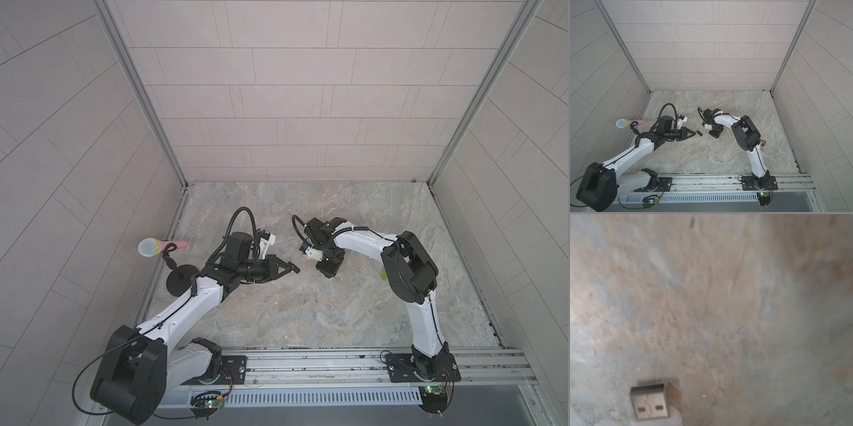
**How far is pixel (571, 422) from where the picture was taken? Tell me briefly.**
Pixel (571, 422) sits 72 millimetres from the camera.

**does the camera sit more than 30 millimetres from pixel (599, 368)
Yes or no?**
yes

**what depth is pixel (782, 290) at
Tell me briefly.**
The distance from the camera to pixel (782, 290) is 67 millimetres.

**What's the range from the camera to pixel (693, 410)? Tell me briefly.**
From the viewpoint of this photo, pixel (693, 410) is 80 millimetres away.

